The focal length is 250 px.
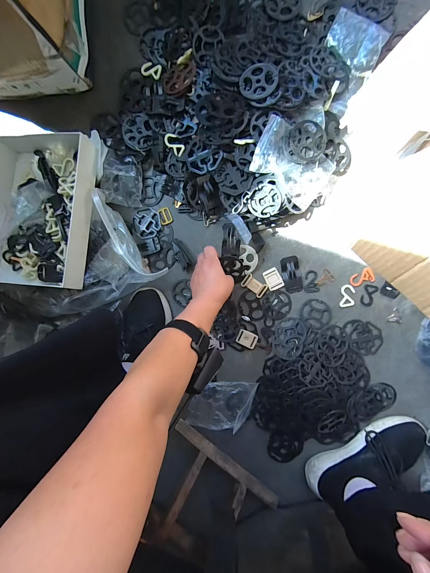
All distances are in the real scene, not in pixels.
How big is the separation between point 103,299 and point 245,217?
0.315 metres

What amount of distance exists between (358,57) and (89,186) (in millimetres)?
541

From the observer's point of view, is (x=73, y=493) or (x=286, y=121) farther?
(x=286, y=121)

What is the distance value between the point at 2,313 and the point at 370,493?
0.800 m

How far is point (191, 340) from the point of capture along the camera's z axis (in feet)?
1.095

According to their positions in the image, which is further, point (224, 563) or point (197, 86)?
point (197, 86)

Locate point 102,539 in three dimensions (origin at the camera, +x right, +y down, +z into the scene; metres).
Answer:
(-0.066, 0.150, 0.150)

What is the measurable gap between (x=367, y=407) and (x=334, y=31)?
0.704m

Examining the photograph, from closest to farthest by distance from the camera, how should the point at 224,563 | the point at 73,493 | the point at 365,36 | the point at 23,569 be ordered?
the point at 23,569 → the point at 73,493 → the point at 224,563 → the point at 365,36

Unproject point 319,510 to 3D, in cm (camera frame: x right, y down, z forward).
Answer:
(22.7, 48.3, 54.7)

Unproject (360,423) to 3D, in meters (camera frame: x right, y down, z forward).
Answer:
(0.297, 0.279, 0.517)

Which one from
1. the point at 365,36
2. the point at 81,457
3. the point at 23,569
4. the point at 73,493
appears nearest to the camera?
the point at 23,569

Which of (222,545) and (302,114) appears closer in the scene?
(222,545)

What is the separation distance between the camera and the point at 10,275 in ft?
1.707

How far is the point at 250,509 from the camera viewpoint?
1.843 feet

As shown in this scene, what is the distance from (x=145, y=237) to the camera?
0.530 m

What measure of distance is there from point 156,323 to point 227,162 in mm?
332

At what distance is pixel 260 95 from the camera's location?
436 mm

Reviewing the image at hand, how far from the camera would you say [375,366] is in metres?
0.506

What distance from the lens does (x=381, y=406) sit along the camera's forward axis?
506 mm

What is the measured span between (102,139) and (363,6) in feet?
1.755

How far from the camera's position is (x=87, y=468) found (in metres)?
0.182

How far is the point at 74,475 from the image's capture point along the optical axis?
0.584ft
